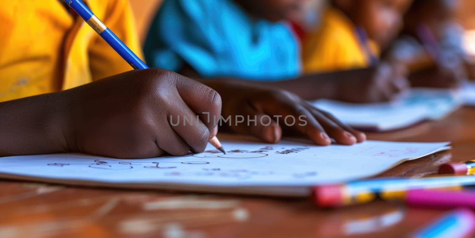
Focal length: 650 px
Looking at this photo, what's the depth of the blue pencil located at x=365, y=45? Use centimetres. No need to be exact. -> 107
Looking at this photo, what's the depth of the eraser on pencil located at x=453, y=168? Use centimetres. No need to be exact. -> 40
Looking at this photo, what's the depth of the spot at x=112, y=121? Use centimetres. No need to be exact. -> 41
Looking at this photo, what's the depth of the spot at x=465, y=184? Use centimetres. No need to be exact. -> 37
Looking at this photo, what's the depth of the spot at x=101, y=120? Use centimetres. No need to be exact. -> 42
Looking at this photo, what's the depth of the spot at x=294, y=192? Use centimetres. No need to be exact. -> 36
